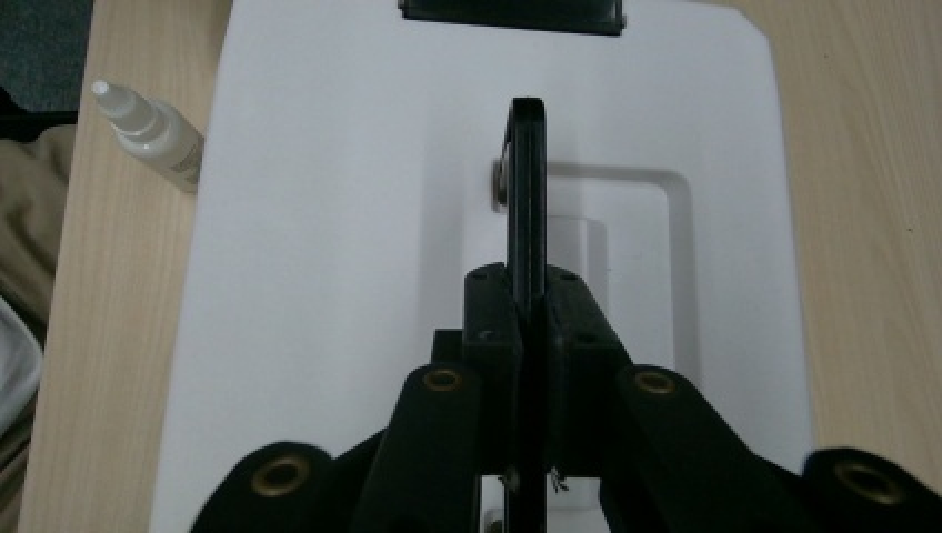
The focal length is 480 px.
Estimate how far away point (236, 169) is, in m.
0.141
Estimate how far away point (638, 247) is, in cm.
15.1
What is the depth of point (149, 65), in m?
0.283
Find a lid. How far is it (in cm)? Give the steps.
Position in the image: (123, 107)
Edge pixels: (109, 120), (136, 93)
Span in pixels = √((136 - 109)² + (120 - 93)²) = 38 px
Real span ≈ 1.6 cm
Distance = focal length × real span / span in pixels = 480 × 1.6 / 38 = 20.2 cm
